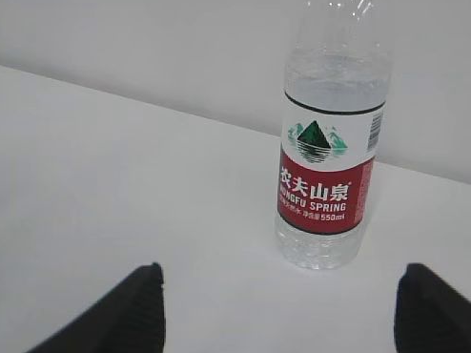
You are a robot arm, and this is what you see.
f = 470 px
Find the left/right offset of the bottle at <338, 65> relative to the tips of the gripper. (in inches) 1.5 in right.
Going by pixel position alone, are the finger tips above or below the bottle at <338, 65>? Below.
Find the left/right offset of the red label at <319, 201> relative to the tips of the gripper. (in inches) 1.2 in right.
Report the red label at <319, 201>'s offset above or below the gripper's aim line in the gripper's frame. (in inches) 2.4 in down.
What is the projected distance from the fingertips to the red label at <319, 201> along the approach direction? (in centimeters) 16.8 cm.
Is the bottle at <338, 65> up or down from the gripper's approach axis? Up.
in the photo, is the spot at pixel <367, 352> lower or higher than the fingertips Lower.
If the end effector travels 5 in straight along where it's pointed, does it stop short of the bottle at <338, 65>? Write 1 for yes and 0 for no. 1
